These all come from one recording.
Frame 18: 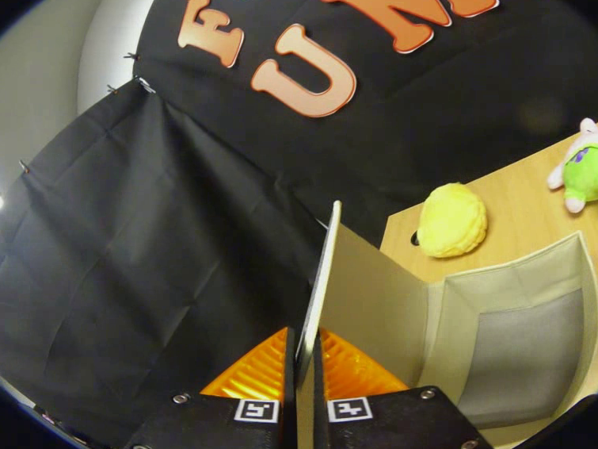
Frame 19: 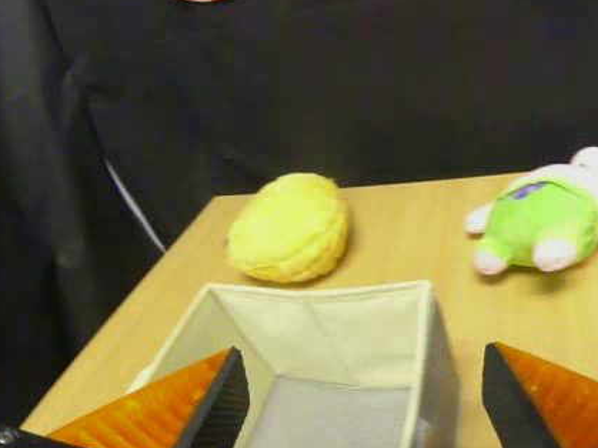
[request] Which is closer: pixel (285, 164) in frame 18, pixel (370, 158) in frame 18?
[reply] Pixel (370, 158) in frame 18.
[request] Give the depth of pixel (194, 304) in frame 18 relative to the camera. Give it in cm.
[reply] About 83.6 centimetres.
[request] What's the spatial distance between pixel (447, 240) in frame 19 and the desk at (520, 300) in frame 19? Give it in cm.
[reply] About 15.2 centimetres.
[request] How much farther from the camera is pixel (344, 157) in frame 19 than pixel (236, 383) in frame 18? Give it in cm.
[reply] 75.3 centimetres.
